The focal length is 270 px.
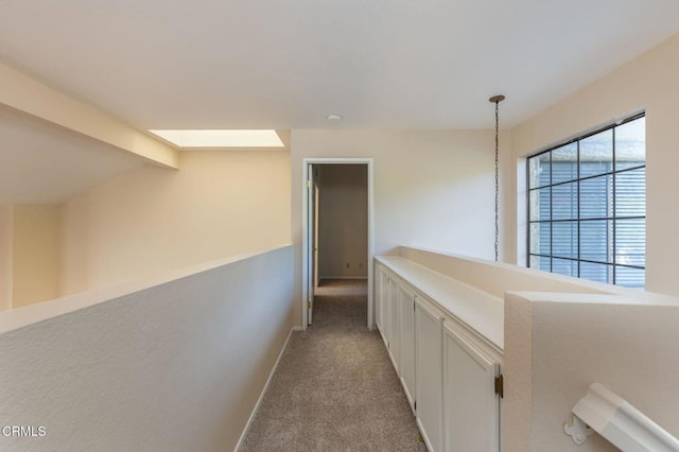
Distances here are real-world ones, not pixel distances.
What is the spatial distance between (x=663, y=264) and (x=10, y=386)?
3163mm

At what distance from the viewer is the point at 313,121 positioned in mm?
3197

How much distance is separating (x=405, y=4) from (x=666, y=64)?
1.87 metres

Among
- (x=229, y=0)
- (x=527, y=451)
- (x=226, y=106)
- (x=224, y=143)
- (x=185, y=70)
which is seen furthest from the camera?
(x=224, y=143)

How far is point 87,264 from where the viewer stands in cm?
448

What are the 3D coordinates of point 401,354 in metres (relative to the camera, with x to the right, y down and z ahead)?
(0.47, 0.97, 2.01)

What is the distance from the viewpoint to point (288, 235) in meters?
4.68

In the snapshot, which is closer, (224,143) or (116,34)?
(116,34)

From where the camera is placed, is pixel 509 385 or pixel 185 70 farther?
pixel 185 70

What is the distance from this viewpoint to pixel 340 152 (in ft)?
11.4

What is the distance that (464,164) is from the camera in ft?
11.6

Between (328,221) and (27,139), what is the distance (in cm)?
481

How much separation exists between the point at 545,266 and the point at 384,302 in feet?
6.87

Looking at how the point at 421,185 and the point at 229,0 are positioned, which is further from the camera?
the point at 421,185

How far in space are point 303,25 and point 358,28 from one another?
13.6 inches

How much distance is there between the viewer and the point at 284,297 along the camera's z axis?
2861 mm

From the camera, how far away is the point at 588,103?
241cm

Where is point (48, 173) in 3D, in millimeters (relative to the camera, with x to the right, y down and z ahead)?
(-3808, -687, 3480)

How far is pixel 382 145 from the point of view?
139 inches

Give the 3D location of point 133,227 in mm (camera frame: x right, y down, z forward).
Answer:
(-3467, 27, 4473)

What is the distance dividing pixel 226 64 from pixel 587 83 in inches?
122

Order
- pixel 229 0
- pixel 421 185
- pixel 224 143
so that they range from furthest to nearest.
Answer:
pixel 224 143
pixel 421 185
pixel 229 0

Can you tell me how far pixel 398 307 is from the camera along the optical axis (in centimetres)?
212
